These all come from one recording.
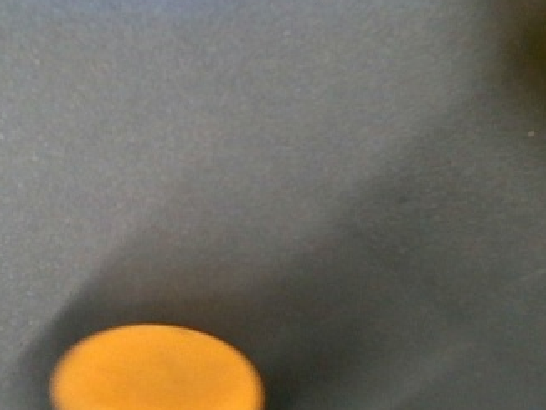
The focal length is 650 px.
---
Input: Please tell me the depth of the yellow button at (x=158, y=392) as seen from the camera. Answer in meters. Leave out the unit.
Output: 0.113
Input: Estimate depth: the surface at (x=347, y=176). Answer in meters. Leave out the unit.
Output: 0.133
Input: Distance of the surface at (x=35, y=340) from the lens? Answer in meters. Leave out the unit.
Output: 0.135
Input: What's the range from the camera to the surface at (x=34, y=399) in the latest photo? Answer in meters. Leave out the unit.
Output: 0.139
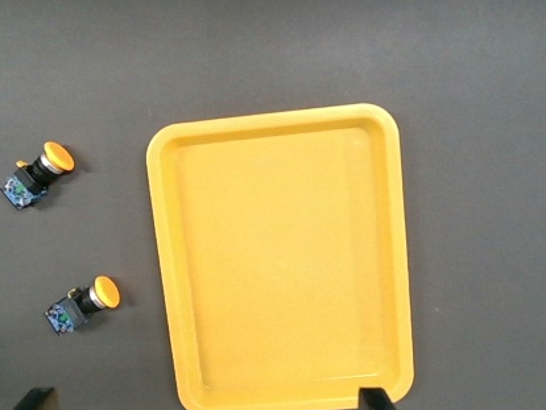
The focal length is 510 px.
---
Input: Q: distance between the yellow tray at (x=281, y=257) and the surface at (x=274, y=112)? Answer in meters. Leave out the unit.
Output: 0.161
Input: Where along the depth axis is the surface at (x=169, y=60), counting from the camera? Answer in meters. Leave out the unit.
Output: 0.556
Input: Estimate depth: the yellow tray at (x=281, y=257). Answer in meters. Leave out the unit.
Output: 0.580
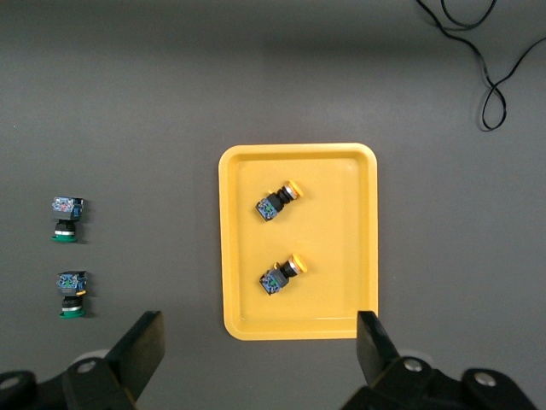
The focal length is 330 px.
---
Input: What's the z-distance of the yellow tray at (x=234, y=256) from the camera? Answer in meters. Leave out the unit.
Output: 0.580
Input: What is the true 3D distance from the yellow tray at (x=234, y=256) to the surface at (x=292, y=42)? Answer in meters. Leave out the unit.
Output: 0.387
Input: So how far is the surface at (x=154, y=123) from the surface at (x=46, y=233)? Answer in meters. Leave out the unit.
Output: 0.282
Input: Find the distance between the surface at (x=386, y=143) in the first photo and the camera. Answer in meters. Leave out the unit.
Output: 0.132
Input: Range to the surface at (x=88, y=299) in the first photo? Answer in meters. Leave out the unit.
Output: 0.134
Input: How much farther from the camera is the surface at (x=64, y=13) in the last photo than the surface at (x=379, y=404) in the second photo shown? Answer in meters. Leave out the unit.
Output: 0.441
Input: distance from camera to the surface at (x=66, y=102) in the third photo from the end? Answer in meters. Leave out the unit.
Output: 0.125
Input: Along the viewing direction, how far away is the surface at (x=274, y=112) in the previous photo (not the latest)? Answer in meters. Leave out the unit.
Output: 0.564
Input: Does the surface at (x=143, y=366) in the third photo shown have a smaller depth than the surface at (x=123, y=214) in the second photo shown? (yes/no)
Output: yes
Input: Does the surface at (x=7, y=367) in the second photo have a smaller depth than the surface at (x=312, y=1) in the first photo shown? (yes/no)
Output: no
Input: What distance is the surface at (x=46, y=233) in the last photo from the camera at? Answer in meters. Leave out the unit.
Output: 0.596
